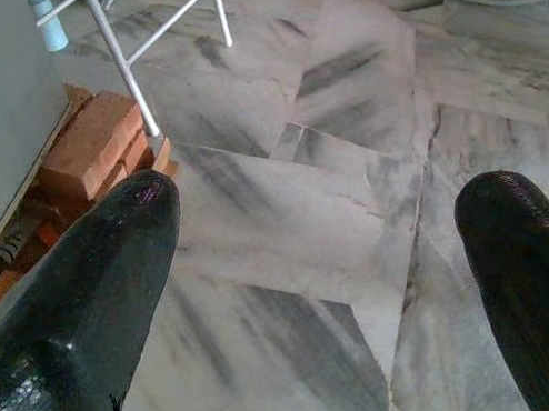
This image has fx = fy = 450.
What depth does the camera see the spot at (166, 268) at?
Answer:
9 centimetres
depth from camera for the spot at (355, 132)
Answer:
113 centimetres
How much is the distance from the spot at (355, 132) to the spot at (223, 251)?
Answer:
46 centimetres
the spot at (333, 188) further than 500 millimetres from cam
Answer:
yes
